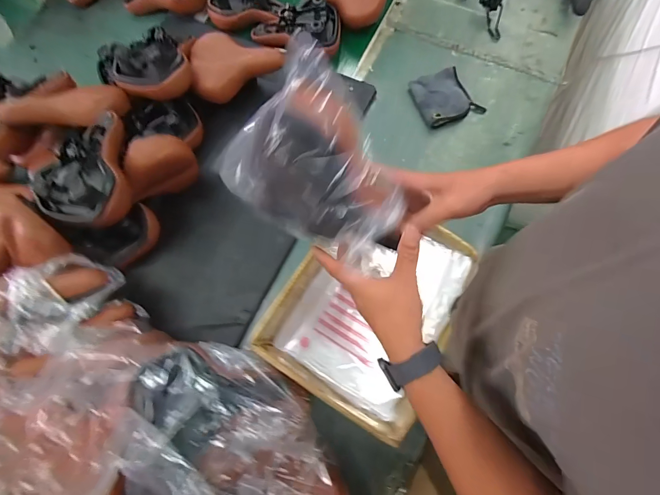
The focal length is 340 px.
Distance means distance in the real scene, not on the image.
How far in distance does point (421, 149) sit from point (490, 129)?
0.192 meters

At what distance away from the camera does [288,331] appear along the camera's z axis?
0.755 meters

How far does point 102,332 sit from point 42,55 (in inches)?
38.74

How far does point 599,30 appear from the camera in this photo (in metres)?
1.115

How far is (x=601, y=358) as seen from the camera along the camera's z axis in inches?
8.48

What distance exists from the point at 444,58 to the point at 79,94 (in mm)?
944

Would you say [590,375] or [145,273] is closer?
[590,375]

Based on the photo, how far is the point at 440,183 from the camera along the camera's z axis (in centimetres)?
42.2

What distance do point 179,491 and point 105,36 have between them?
4.673 feet

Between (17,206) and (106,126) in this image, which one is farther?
(106,126)

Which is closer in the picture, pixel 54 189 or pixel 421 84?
pixel 54 189

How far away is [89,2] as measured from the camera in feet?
3.613

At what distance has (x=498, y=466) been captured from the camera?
1.092 feet

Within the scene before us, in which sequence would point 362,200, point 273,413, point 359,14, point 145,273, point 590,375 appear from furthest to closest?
point 359,14
point 145,273
point 273,413
point 362,200
point 590,375

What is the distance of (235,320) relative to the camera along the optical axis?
78.7 centimetres

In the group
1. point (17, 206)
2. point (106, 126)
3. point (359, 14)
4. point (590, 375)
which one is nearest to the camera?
point (590, 375)

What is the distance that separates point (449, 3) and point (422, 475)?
1.259 metres

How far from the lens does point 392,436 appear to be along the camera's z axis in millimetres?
536

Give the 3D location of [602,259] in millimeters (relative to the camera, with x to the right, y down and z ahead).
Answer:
(185, 9, 231)

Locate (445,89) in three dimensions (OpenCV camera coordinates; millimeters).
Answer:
(313, -427, 921)

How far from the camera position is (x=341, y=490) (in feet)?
2.017

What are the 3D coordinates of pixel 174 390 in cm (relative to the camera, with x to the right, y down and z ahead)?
(-22.9, 21.1, 50.3)

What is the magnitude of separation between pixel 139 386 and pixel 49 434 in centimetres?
11.9
